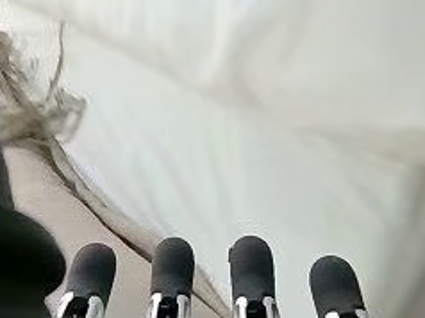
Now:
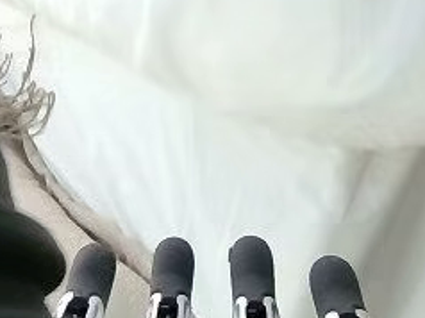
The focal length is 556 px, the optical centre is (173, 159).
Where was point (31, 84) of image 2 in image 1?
[59, 91]
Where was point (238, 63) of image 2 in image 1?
[318, 82]
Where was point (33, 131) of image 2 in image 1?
[61, 137]
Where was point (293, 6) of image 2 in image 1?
[386, 28]
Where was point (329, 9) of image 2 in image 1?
out of view
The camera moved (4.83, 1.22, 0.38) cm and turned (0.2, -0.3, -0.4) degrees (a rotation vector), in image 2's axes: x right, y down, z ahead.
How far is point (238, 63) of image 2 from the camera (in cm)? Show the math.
Match in image 1: (318, 82)
Lens distortion: small
Without the rotation = (318, 82) rotated by (-0.2, 0.3, 0.4) degrees = (322, 85)
Shift in x = 322 − 238 = 84 px
Pixels from centre = 322 − 173 = 149 px
Depth = (focal length × move right − pixels from centre × move ahead) ÷ shift = (556 × 4.83 − 149 × 0.38) ÷ 84 = (2685.48 − 56.62) ÷ 84 = 2628.86 ÷ 84 = 31.3 cm
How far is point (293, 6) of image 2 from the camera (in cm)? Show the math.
Match in image 1: (386, 28)
Lens distortion: small
Without the rotation = (386, 28) rotated by (-0.2, 0.3, 0.4) degrees = (390, 31)
Shift in x = 390 − 293 = 97 px
Pixels from centre = 390 − 173 = 217 px
Depth = (focal length × move right − pixels from centre × move ahead) ÷ shift = (556 × 4.83 − 217 × 0.38) ÷ 97 = (2685.48 − 82.46) ÷ 97 = 2603.02 ÷ 97 = 26.8 cm
